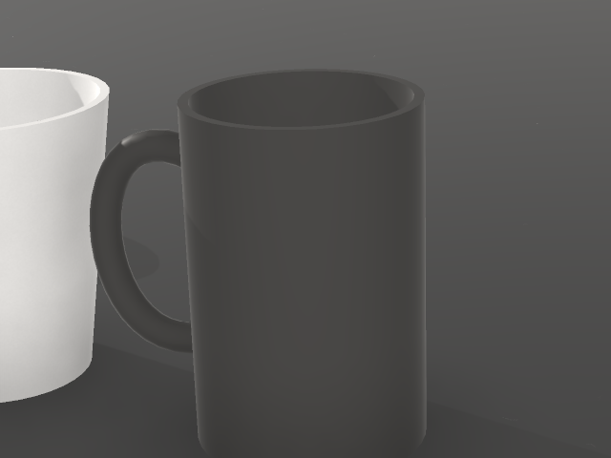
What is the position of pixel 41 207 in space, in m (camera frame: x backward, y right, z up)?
(-0.437, -0.080, 0.007)

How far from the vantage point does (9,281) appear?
44.1cm

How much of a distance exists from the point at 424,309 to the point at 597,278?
0.15m

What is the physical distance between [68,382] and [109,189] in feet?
0.25

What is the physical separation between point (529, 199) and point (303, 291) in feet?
0.89

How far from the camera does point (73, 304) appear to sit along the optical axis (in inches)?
18.16

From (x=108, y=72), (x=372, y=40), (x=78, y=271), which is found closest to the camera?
(x=78, y=271)

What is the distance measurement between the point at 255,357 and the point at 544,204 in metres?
0.27

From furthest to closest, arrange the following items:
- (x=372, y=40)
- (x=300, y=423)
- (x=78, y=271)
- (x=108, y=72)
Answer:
(x=372, y=40)
(x=108, y=72)
(x=78, y=271)
(x=300, y=423)

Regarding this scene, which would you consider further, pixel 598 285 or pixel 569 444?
pixel 598 285

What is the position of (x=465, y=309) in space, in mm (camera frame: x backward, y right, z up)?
(-520, 58, -29)

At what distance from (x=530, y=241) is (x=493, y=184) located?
3.08 inches

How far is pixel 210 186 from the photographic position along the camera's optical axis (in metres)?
0.39

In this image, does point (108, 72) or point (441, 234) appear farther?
point (108, 72)

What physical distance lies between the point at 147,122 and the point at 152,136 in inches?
14.39

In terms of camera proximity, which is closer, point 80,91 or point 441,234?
point 80,91

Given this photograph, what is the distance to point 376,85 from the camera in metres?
0.42

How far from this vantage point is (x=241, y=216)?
15.04 inches

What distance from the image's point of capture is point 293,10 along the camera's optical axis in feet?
3.54

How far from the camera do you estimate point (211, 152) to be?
0.38m

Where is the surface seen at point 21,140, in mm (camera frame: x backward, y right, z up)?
(-423, -84, 26)

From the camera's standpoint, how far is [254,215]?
0.38m

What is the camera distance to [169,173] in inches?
27.24
